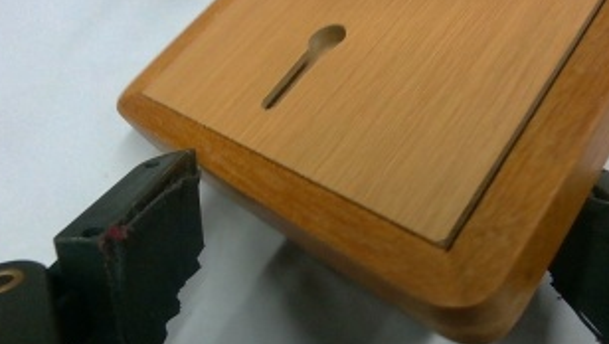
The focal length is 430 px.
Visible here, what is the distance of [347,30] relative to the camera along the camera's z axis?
0.098 m

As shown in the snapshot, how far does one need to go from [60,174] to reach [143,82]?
0.168ft

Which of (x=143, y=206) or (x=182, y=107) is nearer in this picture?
(x=143, y=206)

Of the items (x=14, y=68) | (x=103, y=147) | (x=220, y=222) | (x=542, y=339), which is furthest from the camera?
(x=14, y=68)

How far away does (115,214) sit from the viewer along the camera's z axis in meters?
0.069

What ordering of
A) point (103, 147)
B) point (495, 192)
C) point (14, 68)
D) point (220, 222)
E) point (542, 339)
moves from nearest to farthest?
point (495, 192) → point (542, 339) → point (220, 222) → point (103, 147) → point (14, 68)

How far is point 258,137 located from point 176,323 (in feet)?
0.193

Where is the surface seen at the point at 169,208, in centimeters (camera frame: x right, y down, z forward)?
(-2.5, 0.7, 8.0)

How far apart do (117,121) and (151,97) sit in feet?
0.147

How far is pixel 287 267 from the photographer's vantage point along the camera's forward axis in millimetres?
116

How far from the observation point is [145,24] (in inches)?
6.95

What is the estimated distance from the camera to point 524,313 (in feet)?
0.319

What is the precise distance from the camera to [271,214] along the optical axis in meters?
0.080

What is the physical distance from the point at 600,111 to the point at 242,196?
0.063 metres

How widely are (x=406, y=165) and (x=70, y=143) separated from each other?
0.428 feet

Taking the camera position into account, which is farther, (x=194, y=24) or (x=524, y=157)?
(x=194, y=24)

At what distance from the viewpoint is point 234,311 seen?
11.4 cm

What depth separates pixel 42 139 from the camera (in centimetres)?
16.0

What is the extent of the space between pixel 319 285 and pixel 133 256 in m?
0.055

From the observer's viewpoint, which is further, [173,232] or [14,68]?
[14,68]

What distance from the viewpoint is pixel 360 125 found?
0.081 metres

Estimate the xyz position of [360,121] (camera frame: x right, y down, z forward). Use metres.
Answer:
(0.011, -0.010, 0.082)

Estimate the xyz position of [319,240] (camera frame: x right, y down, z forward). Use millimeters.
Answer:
(3, 11, 71)
